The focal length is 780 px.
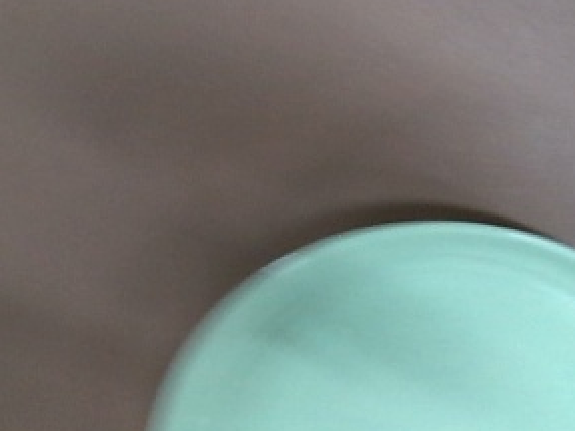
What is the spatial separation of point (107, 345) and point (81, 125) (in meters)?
0.081

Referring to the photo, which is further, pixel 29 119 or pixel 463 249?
pixel 29 119

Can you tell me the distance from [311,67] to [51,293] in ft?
0.415

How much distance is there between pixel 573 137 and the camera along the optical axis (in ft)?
0.812

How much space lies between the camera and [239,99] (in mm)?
265

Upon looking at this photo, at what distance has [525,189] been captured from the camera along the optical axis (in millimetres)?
253

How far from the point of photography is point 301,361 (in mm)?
271

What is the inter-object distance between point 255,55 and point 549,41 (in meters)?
0.095

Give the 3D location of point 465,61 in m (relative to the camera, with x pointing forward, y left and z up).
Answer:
(0.250, -0.057, 0.049)

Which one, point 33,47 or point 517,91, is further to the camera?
point 33,47

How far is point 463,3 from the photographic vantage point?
0.810 feet

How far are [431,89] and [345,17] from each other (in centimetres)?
3.6

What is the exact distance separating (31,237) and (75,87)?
0.057 m

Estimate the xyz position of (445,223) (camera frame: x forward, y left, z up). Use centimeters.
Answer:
(23.4, -4.8, -0.3)

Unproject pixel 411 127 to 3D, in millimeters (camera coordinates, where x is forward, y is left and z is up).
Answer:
(256, -41, 29)

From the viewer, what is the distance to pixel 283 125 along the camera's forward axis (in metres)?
0.264

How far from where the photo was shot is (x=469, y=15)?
24.7 centimetres

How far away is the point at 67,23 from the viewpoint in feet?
0.888

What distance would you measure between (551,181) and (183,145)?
0.408 feet

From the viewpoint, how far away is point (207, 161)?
0.887 feet
